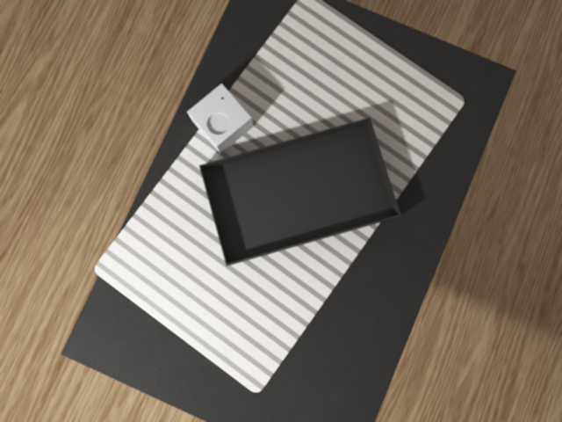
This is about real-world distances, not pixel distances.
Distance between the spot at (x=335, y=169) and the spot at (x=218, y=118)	0.230 m
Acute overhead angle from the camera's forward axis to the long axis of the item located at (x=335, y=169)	77 deg
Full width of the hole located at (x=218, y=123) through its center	0.040 m
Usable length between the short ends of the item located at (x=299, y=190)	0.312 m
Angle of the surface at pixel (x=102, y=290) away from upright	90 deg
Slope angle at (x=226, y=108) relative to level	1 deg
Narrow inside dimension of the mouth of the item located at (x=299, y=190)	0.179 m
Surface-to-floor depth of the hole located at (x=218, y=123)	0.006 m
